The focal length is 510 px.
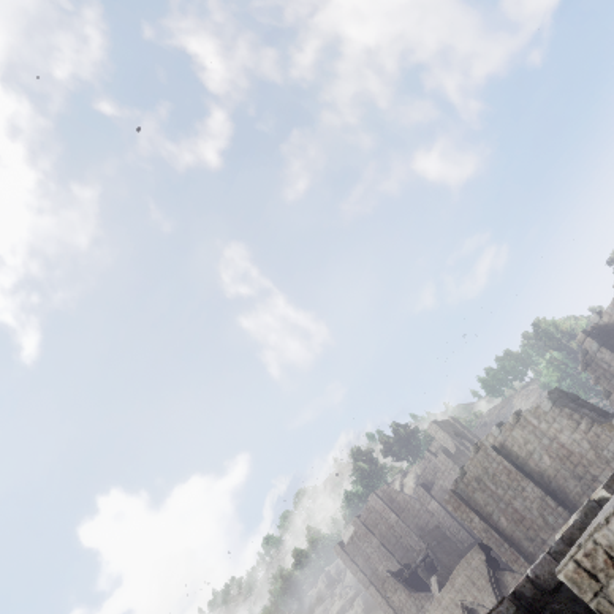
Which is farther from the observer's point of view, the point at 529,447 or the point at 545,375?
the point at 545,375

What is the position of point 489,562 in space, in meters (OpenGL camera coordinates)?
(11.33, -15.88, -33.94)

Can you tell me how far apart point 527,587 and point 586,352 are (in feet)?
99.3

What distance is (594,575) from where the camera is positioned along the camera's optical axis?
5.39 meters

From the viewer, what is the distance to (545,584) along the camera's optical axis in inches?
343

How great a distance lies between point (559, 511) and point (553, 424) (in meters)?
4.75

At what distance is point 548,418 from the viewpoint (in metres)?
28.0

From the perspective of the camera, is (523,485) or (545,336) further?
(545,336)

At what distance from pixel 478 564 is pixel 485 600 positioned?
2366 millimetres

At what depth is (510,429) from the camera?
29909 millimetres

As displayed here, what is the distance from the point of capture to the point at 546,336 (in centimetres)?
6902

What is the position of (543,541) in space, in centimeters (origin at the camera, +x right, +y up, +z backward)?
(1312, -1301, -3042)

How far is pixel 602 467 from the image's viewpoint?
26.7 metres

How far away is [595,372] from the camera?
115 feet

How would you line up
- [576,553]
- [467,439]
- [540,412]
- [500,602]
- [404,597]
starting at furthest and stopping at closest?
1. [467,439]
2. [404,597]
3. [540,412]
4. [500,602]
5. [576,553]

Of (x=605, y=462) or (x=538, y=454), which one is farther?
(x=538, y=454)

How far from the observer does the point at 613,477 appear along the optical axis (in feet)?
34.4

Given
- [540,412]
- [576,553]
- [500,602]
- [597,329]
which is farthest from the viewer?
[597,329]

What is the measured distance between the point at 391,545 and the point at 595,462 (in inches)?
1621

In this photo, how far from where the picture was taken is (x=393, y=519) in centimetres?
6199

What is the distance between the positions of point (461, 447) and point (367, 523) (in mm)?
14811

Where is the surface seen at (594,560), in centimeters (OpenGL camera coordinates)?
(277, -244, -532)

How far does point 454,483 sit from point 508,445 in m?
5.37
